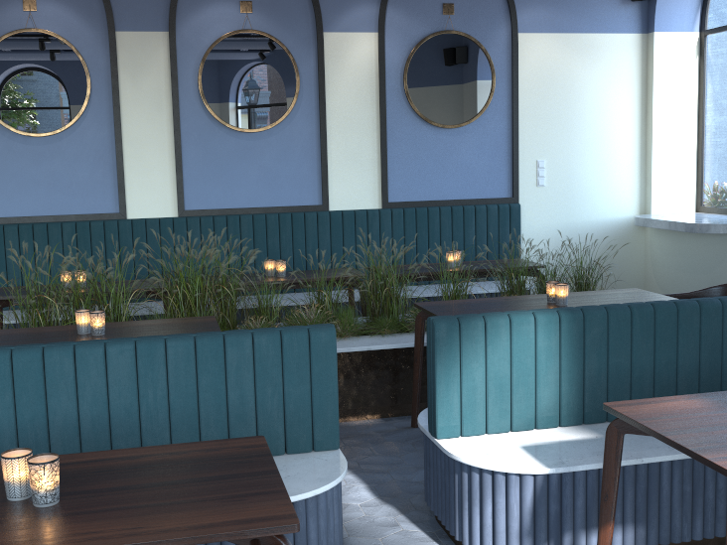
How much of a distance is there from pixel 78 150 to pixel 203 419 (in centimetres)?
446

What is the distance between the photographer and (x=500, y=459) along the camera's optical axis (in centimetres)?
337

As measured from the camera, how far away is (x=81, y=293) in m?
5.45

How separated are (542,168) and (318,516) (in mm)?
5599

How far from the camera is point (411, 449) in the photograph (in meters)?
4.88

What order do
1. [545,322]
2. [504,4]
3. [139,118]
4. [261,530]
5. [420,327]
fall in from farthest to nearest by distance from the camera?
[504,4] → [139,118] → [420,327] → [545,322] → [261,530]

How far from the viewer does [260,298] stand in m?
5.57

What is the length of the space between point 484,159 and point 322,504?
17.5ft

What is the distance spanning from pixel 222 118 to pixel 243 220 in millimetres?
878

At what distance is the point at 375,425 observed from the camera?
17.5 feet

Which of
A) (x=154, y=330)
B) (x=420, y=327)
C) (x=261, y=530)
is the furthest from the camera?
(x=420, y=327)

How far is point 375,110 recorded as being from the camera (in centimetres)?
772

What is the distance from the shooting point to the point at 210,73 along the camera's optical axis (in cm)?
734

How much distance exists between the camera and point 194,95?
7345mm

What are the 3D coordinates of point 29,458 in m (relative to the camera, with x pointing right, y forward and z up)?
(-0.85, 2.23, -0.47)

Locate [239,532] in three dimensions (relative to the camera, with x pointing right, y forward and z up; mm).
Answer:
(-287, 2045, -604)

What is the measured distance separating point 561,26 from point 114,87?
13.1 feet

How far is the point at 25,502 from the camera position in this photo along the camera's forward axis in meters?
2.25

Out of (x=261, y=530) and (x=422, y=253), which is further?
(x=422, y=253)

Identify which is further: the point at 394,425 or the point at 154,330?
the point at 394,425

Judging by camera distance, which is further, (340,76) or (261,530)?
(340,76)

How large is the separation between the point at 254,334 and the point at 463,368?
87 centimetres

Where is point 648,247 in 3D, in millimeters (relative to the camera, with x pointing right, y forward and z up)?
(2713, 8430, 237)
